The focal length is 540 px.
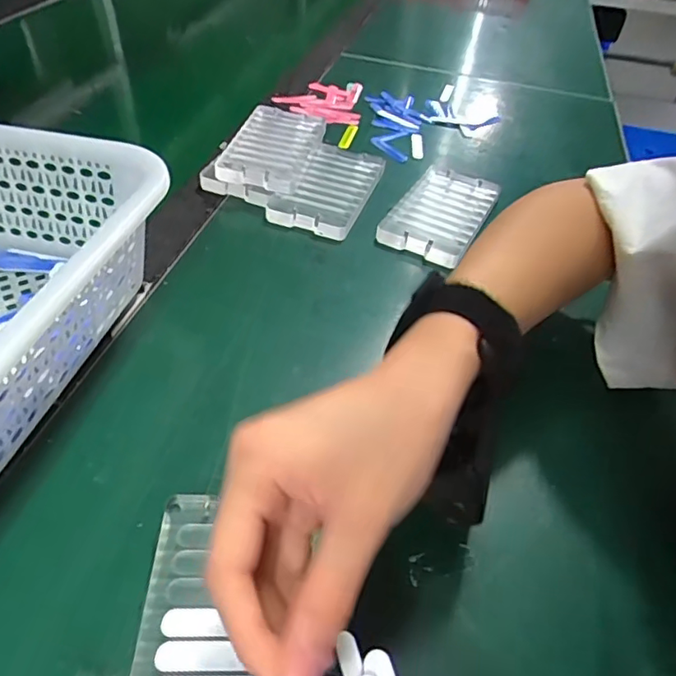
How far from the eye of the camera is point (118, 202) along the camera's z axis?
13.76 inches

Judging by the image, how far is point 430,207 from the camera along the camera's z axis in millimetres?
436

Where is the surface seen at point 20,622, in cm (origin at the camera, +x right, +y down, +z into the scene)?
(-13.1, 11.7, 22.3)

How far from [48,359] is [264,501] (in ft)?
0.537

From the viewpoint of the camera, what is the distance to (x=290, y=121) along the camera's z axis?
0.493m

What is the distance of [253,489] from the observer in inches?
6.45

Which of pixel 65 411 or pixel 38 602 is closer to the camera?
pixel 38 602

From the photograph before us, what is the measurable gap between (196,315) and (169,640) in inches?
7.95

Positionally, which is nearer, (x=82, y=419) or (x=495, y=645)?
(x=495, y=645)

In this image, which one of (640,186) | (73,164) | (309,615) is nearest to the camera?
(309,615)

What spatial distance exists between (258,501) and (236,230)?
0.977 ft

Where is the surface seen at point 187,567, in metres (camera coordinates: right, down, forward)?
(-0.064, 0.098, 0.231)

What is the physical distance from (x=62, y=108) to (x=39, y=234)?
1.638 metres

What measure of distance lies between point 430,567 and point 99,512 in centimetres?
15.7

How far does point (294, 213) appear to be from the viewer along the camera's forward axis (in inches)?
16.53

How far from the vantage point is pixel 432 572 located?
0.820 ft

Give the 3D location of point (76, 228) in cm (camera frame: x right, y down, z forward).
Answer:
(-17.8, -7.5, 36.8)

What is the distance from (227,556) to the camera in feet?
0.531

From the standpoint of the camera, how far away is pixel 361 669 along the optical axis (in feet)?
0.575

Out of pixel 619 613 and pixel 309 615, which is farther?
pixel 619 613

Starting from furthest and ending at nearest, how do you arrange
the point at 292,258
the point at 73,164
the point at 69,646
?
the point at 292,258, the point at 73,164, the point at 69,646

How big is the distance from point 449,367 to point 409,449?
3.7 centimetres

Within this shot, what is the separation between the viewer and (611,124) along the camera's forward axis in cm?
57.1
